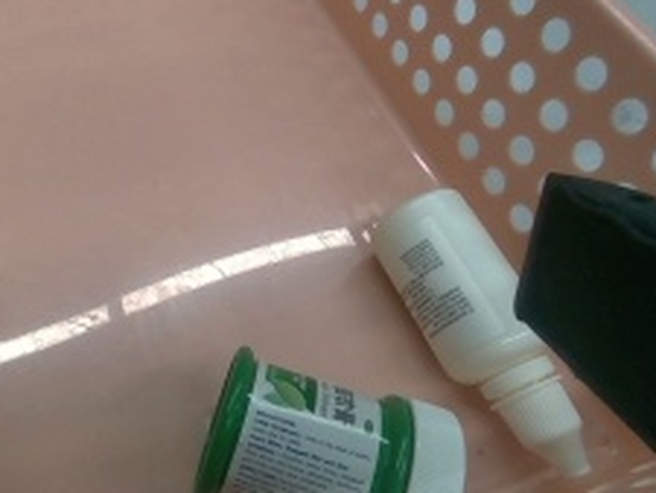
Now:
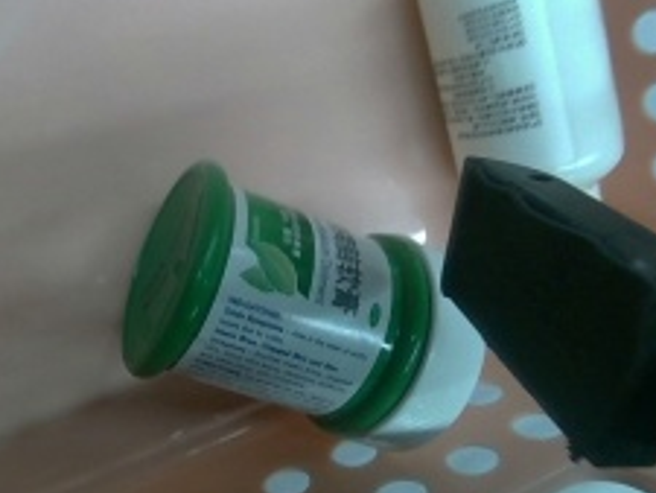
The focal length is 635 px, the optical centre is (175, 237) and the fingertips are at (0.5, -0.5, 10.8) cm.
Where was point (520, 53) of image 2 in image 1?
[443, 269]
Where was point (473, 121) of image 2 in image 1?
[432, 321]
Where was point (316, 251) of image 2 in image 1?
[318, 388]
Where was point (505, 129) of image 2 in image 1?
[453, 320]
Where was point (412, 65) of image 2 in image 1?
[390, 306]
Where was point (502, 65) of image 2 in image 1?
[435, 279]
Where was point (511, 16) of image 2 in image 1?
[429, 249]
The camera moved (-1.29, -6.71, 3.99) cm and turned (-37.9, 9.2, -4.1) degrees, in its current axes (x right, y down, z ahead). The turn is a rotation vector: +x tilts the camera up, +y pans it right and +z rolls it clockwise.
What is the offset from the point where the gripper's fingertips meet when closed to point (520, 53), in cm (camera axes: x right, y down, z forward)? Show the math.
In image 1: (443, 269)
Lens distortion: small
Corrected for the turn = (443, 269) rotated by (37.9, -9.2, 4.1) degrees = (380, -175)
Parallax in y = -175 - 53 = -228 px
Pixels from centre = -175 - 237 = -412 px
Depth = (focal length · move down - pixels from centre · move ahead) / parallax = (635 · (-6.71) - (-412) · 3.99) / (-228) = (-4260.85 - (-1643.88)) / (-228) = -2616.97 / (-228) = 11.5 cm
Right of the camera = (x - centre x) · depth / focal length = (520 - 175) · 11.5 / 635 = 6.2 cm
Down from the camera = (y - centre y) · depth / focal length = (53 - 237) · 11.5 / 635 = -3.3 cm
From the fingertips = (right, down, depth) - fingertips = (6.2, -3.3, 11.5) - (0.5, -0.5, 10.8) = (5.7, -2.8, 0.7) cm
If I closed now, would that point be between the fingertips? no
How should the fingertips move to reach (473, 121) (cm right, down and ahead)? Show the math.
In image 1: (432, 321)
Lens distortion: small
Corrected for the turn = (432, 321) rotated by (37.9, -9.2, 4.1) degrees = (352, -110)
Parallax in y = -110 - 121 = -231 px
Pixels from centre = -110 - 237 = -347 px
Depth = (focal length · move down - pixels from centre · move ahead) / parallax = (635 · (-6.71) - (-347) · 3.99) / (-231) = (-4260.85 - (-1384.53)) / (-231) = -2876.32 / (-231) = 12.5 cm
Right of the camera = (x - centre x) · depth / focal length = (473 - 175) · 12.5 / 635 = 5.9 cm
Down from the camera = (y - centre y) · depth / focal length = (121 - 237) · 12.5 / 635 = -2.3 cm
From the fingertips = (right, down, depth) - fingertips = (5.9, -2.3, 12.5) - (0.5, -0.5, 10.8) = (5.4, -1.8, 1.7) cm
If I closed now, would that point be between the fingertips? no
